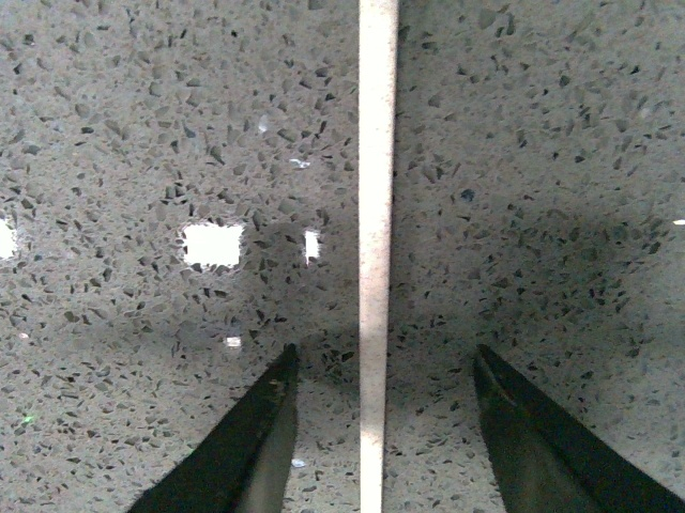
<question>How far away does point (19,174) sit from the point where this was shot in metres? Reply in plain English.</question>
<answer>The distance from the camera to point (19,174) is 0.091 metres.</answer>
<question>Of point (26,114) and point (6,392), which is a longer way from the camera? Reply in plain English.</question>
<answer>Of the pair point (26,114) and point (6,392), the one farther out is point (6,392).</answer>
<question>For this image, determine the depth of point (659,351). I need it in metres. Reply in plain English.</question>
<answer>The distance between the lens and point (659,351) is 0.099 metres.</answer>
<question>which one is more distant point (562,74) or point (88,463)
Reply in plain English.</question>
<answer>Seen from the camera, of point (562,74) and point (88,463) the further one is point (88,463).</answer>
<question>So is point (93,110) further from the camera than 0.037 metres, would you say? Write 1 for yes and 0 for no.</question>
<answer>1</answer>
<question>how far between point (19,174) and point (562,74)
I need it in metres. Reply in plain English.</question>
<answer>The vector from point (19,174) to point (562,74) has a length of 0.114 metres.</answer>
